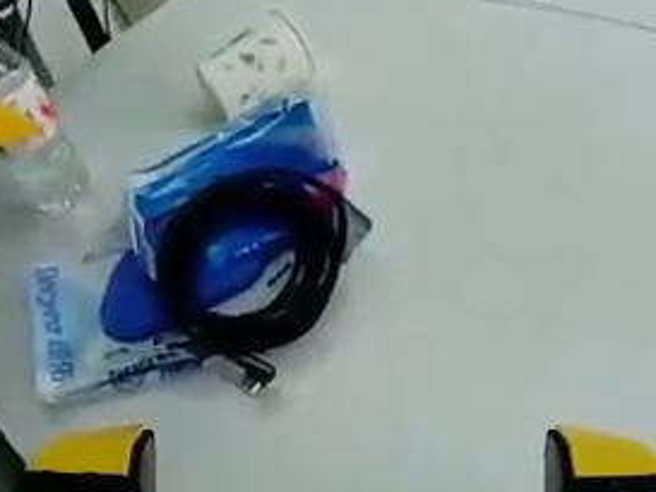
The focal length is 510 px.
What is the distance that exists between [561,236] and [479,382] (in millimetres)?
103

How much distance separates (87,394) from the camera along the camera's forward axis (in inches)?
10.08

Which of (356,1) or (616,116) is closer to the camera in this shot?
(616,116)

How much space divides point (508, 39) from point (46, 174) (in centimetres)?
40.9

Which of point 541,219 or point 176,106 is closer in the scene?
point 541,219

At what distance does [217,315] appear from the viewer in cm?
25.3

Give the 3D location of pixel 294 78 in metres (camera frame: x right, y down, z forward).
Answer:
(-0.027, -0.134, 0.388)

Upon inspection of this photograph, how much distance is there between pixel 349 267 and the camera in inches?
11.26

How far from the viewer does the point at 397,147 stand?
0.345 meters

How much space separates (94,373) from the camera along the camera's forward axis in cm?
25.8

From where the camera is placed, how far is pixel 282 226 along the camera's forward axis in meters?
0.291

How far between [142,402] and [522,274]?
0.215 meters

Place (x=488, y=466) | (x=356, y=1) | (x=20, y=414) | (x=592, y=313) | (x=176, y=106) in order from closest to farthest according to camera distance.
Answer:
1. (x=488, y=466)
2. (x=592, y=313)
3. (x=20, y=414)
4. (x=176, y=106)
5. (x=356, y=1)

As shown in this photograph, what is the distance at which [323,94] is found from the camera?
0.406 meters

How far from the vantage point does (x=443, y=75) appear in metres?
0.394

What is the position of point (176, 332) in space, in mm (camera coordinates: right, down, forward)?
(-84, 49, 271)

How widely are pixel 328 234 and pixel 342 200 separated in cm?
2.1

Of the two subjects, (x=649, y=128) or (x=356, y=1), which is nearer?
(x=649, y=128)

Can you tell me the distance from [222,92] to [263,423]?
0.250m

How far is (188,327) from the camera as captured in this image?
9.98 inches

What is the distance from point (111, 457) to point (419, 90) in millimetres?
359

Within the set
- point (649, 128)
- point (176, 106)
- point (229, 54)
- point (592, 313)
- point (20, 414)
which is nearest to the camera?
point (592, 313)

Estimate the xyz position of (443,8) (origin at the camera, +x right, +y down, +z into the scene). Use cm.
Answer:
(12.0, -24.6, 47.6)
